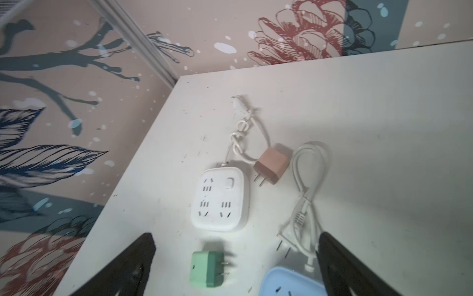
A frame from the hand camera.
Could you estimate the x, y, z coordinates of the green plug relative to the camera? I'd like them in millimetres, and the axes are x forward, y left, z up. (240, 41, -160)
